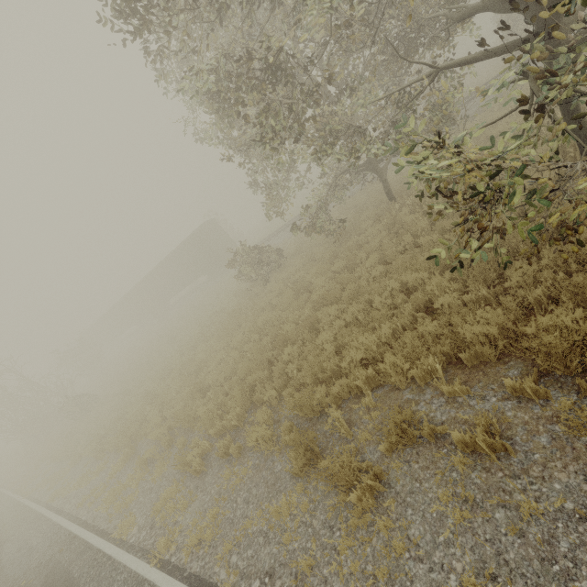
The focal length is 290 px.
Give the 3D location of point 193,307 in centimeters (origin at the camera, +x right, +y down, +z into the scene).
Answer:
(-912, 130, 2689)

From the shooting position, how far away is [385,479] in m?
4.16

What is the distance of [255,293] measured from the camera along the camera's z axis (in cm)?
1670

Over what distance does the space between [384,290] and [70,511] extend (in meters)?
13.1

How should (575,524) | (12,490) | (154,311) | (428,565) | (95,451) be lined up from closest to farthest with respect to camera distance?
1. (575,524)
2. (428,565)
3. (95,451)
4. (12,490)
5. (154,311)

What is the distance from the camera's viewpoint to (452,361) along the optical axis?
514 cm

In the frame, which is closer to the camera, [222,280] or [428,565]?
[428,565]

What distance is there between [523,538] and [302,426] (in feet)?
12.6

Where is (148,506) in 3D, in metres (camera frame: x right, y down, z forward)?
(-3.71, 5.44, 7.49)

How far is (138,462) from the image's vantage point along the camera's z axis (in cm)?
927

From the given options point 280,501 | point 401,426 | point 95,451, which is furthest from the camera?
point 95,451

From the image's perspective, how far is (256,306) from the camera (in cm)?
1360

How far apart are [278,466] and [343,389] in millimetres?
1936

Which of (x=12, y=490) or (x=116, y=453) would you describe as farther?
(x=12, y=490)

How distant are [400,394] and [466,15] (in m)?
7.88

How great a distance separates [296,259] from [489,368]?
12143mm

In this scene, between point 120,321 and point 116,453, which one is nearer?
point 116,453

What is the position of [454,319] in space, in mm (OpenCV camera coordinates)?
(2723, 442, 4965)

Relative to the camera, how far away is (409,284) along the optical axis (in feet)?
23.2

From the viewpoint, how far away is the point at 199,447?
761cm

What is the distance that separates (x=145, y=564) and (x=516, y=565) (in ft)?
21.1

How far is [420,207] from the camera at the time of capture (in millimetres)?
9953

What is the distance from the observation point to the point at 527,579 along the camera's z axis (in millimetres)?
2666
